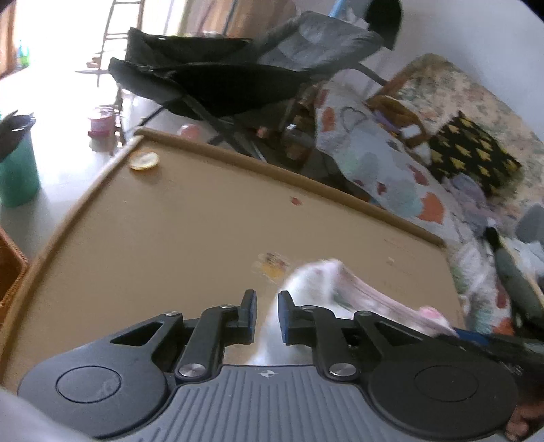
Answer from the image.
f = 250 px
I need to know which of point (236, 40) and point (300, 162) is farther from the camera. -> point (300, 162)
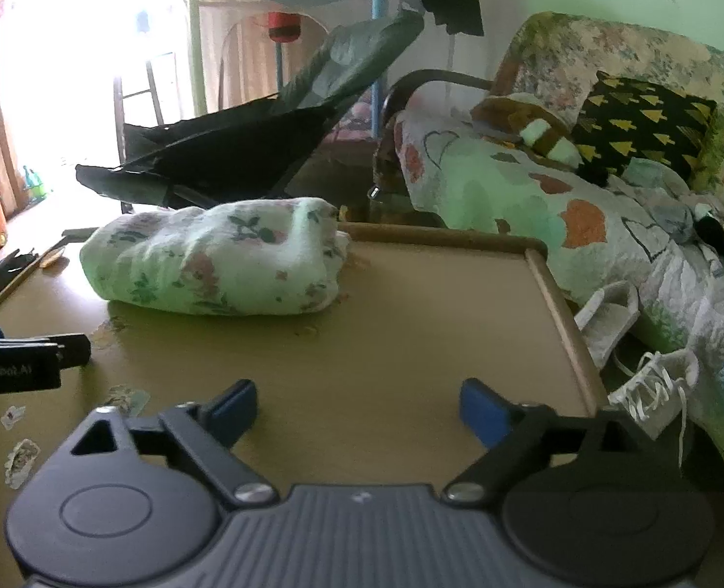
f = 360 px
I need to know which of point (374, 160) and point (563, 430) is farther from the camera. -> point (374, 160)
